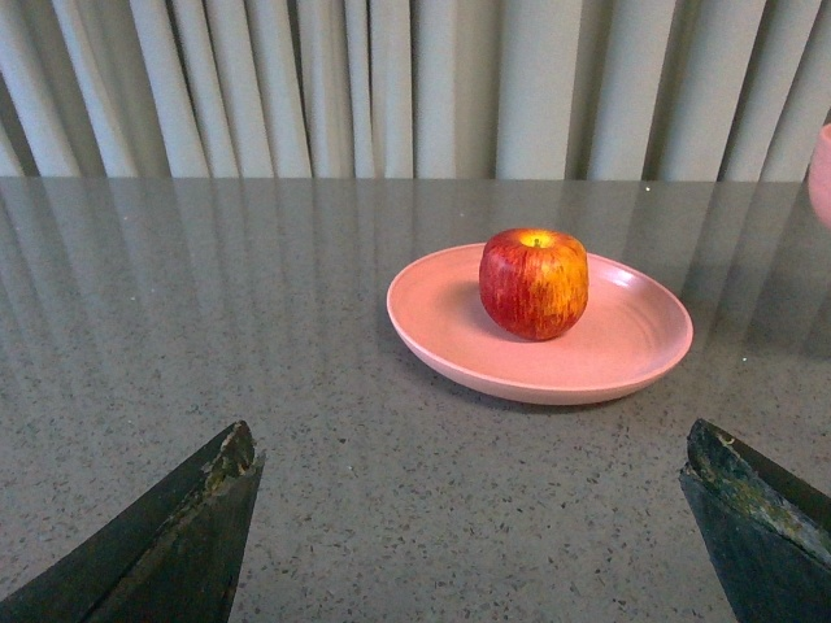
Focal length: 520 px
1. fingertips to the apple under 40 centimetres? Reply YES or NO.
YES
